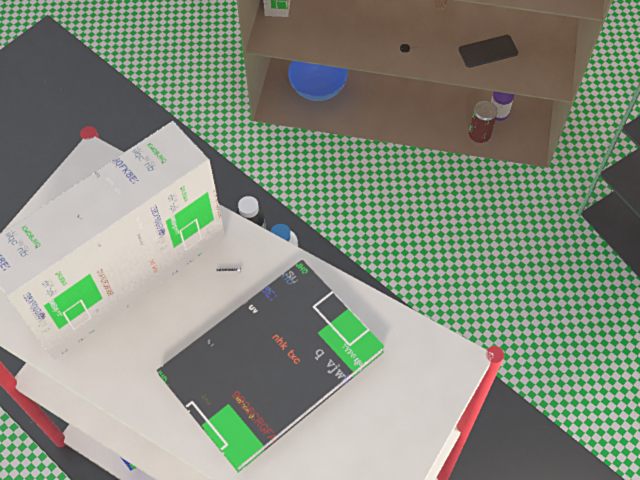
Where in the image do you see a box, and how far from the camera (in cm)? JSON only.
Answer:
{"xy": [110, 239], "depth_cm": 82.7}

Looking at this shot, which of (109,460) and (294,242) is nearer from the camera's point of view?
(109,460)

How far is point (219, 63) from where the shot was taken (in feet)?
9.47

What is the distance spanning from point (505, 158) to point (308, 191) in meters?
0.57

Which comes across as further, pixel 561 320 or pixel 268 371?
pixel 561 320

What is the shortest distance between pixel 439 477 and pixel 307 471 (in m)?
0.50

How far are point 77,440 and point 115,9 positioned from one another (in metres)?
1.94

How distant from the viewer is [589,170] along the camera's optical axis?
269.5 cm

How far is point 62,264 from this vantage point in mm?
804

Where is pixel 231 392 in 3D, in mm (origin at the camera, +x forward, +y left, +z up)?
(881, 83, -142)

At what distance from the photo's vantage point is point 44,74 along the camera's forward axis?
1687mm

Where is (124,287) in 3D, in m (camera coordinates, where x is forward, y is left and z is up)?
(0.906, 0.187, -0.046)

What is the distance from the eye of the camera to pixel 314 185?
2679 millimetres

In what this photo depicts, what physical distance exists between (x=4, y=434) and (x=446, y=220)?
1.29 meters

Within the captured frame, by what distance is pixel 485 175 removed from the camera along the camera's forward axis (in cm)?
269.0

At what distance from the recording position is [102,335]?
926 mm

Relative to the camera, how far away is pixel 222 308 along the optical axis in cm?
93.9
